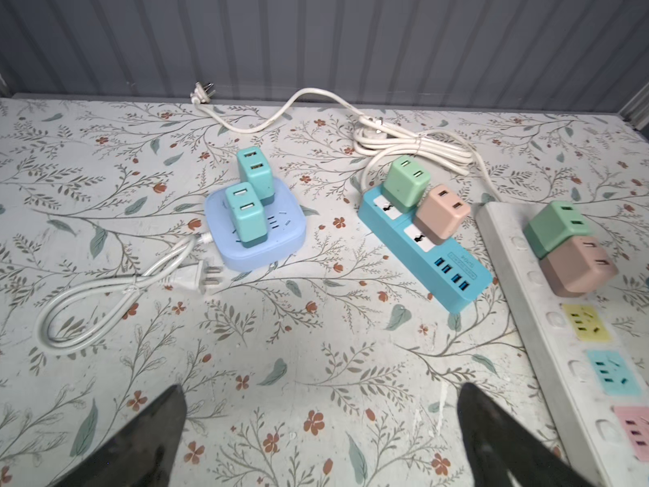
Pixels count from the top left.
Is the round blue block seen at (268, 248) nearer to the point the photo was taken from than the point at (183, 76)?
Yes
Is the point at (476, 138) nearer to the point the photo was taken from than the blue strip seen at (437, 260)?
No
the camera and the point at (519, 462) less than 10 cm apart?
Yes
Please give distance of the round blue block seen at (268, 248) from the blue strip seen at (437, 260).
Around 17.5 cm
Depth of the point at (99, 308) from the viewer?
Around 25.6 cm
